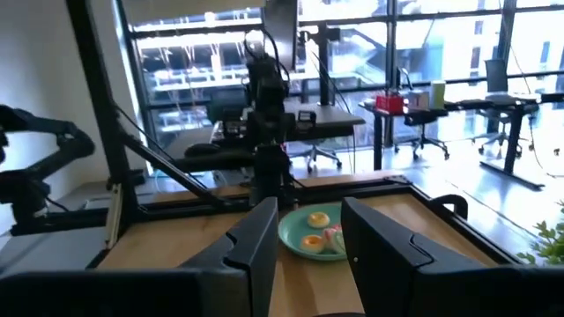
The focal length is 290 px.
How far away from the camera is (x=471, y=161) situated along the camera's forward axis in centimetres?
319.7

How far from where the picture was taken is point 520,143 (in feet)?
10.331

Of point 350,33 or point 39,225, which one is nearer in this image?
point 39,225

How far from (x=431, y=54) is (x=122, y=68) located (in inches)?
130.39

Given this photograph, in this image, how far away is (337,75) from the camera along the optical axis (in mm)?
3262

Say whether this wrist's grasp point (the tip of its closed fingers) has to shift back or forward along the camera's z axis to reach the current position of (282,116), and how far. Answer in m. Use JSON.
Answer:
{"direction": "forward", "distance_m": 0.452}

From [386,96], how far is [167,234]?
204.3 cm

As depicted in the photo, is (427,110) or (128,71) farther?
(128,71)

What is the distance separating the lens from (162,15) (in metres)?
2.987

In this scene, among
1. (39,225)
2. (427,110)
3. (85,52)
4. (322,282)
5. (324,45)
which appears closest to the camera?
(322,282)

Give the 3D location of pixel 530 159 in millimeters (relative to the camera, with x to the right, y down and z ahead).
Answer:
(2664, -1, 3072)

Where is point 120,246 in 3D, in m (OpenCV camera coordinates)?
(-0.359, 0.187, 0.612)

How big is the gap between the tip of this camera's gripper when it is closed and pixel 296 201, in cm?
62.0

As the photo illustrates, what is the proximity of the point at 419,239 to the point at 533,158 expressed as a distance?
4.017m

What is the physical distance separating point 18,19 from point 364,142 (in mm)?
3362

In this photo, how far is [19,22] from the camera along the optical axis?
2302mm

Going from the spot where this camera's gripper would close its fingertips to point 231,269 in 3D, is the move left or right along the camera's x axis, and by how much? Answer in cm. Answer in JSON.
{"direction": "left", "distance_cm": 2.1}

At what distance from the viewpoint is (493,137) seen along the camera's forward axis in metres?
3.323

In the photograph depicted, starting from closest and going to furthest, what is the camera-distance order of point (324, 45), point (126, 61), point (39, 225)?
point (39, 225) < point (324, 45) < point (126, 61)

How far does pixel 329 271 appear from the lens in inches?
19.23

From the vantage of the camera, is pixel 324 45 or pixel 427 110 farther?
pixel 427 110

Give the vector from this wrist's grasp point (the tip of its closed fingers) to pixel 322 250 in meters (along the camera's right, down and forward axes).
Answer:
(0.058, 0.151, 0.423)

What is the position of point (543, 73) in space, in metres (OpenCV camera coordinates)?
(3.021, -1.016, 3.320)

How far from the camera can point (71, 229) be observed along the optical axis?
701mm

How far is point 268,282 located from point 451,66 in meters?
3.929

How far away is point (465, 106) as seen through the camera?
2.275 meters

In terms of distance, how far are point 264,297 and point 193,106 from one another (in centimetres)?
346.9
